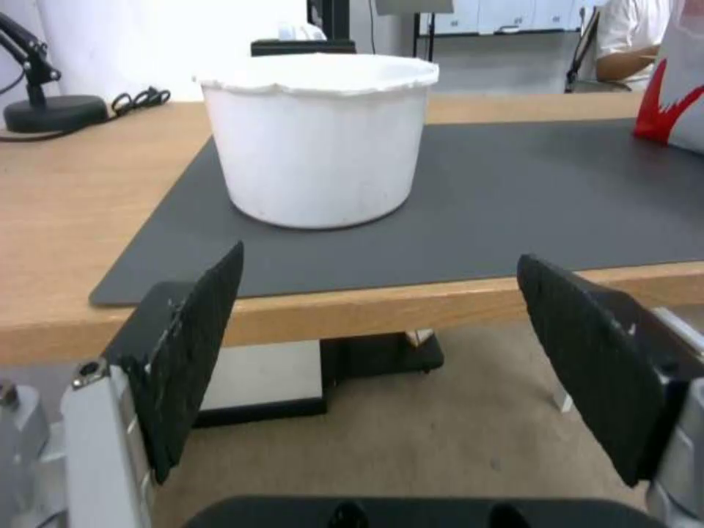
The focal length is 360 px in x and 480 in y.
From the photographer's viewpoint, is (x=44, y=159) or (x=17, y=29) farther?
(x=17, y=29)

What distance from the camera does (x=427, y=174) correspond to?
447mm

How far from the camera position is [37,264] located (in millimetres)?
294

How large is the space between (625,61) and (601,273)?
2.010 meters

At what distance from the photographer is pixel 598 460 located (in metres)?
1.072

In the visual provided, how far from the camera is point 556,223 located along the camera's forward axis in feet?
1.149

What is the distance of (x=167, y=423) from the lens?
0.083 metres

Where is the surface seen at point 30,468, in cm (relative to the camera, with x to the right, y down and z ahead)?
(-6.5, 3.1, 7.1)

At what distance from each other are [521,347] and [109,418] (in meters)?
1.559

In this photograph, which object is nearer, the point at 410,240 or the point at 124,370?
the point at 124,370

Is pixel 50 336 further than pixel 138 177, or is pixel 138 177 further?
pixel 138 177

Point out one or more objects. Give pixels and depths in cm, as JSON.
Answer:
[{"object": "mat", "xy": [513, 190], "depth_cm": 40.9}, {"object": "white bowl", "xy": [319, 139], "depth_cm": 28.5}]

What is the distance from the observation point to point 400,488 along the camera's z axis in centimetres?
101.0

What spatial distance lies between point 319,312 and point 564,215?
0.266 metres

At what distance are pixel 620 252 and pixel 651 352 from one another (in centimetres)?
29.0

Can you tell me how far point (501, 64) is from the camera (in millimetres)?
3036

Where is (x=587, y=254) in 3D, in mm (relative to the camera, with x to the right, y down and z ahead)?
(205, -7, 307)

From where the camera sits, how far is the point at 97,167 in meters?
0.466
